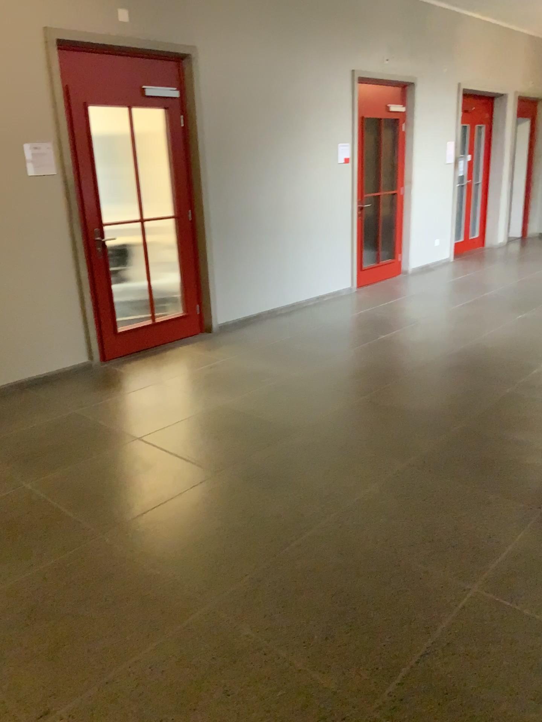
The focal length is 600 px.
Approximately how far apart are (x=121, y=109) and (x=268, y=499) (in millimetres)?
3370

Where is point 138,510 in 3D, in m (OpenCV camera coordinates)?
(-0.61, 0.73, 2.78)

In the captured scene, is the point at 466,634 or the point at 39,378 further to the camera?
the point at 39,378

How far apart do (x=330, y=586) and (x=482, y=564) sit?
0.60 metres

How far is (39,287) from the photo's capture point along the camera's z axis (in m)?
4.40

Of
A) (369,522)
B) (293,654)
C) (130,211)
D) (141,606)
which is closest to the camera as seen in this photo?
(293,654)

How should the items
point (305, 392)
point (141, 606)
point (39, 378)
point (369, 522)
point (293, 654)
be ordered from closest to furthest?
1. point (293, 654)
2. point (141, 606)
3. point (369, 522)
4. point (305, 392)
5. point (39, 378)

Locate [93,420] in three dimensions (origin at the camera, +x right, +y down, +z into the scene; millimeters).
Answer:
(-1123, 427, 3812)

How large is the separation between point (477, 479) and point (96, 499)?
1854 mm

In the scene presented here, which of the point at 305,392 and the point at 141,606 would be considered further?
the point at 305,392

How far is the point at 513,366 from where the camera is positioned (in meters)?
4.44

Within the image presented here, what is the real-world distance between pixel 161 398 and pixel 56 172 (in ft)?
5.94

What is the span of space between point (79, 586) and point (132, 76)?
3921mm

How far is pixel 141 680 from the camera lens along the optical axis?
1.85 metres

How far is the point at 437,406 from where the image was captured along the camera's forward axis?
382 centimetres

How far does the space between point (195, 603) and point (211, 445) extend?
4.28ft

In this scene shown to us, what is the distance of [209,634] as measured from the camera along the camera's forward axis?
6.63 ft

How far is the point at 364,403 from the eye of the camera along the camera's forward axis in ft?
12.9

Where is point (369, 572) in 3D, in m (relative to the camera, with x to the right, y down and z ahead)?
(0.38, 0.84, 2.29)

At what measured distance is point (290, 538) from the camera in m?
2.53

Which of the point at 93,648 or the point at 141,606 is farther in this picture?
the point at 141,606

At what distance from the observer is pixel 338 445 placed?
3.36 metres

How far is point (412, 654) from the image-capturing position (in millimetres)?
1901
